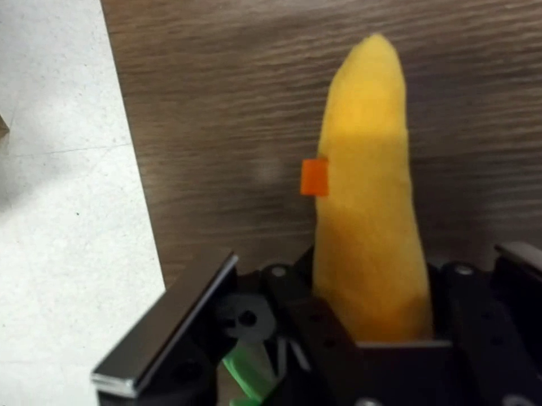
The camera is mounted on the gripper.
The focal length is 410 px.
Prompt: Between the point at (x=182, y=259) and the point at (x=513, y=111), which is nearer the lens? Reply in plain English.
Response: Depth-wise, of the point at (x=513, y=111) and the point at (x=182, y=259), the nearer is the point at (x=513, y=111).

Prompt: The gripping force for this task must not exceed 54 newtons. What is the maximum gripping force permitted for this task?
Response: The maximum permitted gripping force is 54 newtons.

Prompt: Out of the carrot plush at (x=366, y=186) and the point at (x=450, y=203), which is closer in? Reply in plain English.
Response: Of the carrot plush at (x=366, y=186) and the point at (x=450, y=203), the one in front from the camera's view is the carrot plush at (x=366, y=186).

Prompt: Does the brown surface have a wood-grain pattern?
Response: Yes, it does.

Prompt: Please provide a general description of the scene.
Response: A long, tapered, yellow-orange plush object with a small tag on its side lies between the dark parts of a gripper. Behind it is a brown surface, with a pale speckled surface visible to the left. Something bright green is partly visible near the bottom.

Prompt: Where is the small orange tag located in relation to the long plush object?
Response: The small orange tag is on the left edge of the long plush object.

